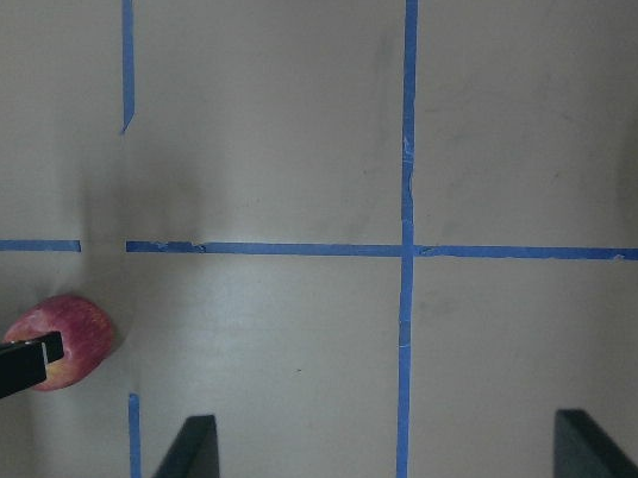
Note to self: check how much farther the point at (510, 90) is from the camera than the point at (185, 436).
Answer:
Approximately 312mm.
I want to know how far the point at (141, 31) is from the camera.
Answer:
475mm from the camera.
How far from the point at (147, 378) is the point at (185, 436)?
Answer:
About 405mm, straight-line.
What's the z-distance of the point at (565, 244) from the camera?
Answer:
The depth is 456mm.
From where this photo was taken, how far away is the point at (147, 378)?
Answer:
I'd say 512mm.
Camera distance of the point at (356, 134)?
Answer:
Approximately 465mm.
